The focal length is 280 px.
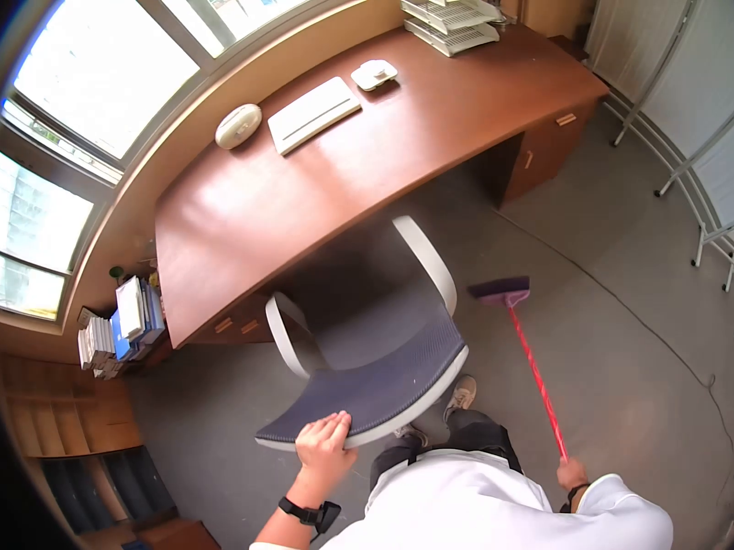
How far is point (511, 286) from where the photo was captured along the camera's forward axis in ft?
4.30

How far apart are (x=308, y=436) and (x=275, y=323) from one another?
0.48 meters

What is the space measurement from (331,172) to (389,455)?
0.86m

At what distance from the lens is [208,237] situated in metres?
0.92

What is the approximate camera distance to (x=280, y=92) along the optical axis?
3.175 ft

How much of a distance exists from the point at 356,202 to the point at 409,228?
0.555 ft

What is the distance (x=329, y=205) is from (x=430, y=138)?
365mm

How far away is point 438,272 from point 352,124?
56.0 centimetres

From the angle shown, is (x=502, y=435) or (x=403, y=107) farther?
(x=403, y=107)

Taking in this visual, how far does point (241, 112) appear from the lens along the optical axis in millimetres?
876

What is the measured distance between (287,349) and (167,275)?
0.67 m

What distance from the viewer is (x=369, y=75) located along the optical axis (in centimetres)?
79.8

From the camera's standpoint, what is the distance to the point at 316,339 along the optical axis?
3.292 ft

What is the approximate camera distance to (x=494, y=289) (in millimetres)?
1343

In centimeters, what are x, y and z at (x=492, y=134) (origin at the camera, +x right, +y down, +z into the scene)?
(35.5, -41.3, 68.5)

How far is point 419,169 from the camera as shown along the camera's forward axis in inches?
29.54

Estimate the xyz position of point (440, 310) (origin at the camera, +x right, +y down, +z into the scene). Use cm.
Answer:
(19.4, 9.5, 72.3)

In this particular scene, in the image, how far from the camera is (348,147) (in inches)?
32.61

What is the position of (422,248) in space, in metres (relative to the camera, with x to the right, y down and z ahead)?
(0.150, -0.073, 0.752)
